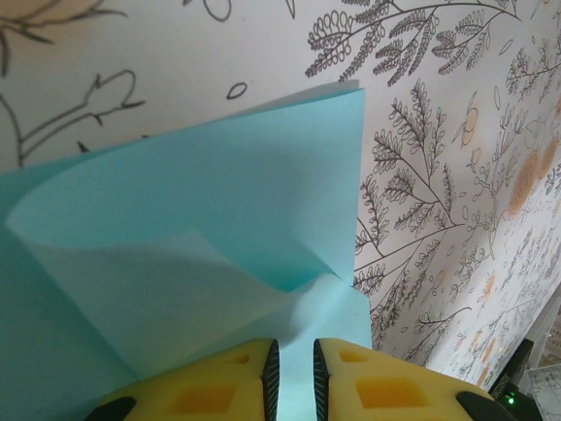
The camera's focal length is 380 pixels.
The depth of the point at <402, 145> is 4.2 inches.
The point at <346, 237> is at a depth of 4.0 inches.
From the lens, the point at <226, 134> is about 2.6 inches away.
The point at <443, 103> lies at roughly 4.6 inches from the camera.
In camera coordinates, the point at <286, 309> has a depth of 3.6 inches.
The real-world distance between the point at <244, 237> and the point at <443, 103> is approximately 3.2 inches.
